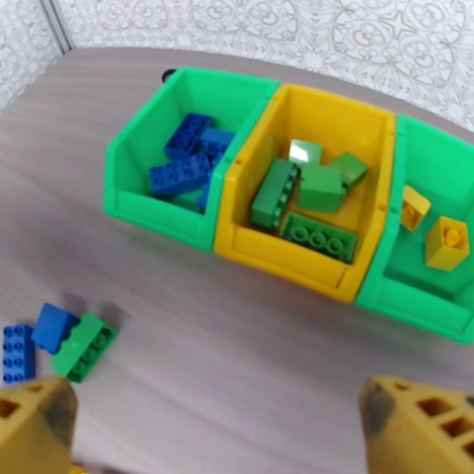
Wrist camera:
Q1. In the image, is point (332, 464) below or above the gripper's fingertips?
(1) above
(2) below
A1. 2

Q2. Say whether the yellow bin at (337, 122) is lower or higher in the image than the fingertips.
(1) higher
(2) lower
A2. 1

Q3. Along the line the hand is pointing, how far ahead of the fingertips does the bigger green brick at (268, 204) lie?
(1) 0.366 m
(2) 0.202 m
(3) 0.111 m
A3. 2

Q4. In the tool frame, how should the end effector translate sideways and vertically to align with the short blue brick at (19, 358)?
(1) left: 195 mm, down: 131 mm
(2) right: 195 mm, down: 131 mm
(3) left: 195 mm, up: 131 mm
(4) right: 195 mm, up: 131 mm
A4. 1

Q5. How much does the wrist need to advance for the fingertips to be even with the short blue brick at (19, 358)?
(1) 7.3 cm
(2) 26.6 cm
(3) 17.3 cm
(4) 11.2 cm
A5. 4

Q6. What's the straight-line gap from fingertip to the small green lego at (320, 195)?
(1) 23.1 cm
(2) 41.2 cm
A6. 1

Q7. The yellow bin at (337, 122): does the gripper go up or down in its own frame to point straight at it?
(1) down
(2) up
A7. 2

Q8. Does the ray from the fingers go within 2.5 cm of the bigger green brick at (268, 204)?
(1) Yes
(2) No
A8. 2

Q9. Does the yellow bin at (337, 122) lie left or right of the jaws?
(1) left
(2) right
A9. 2

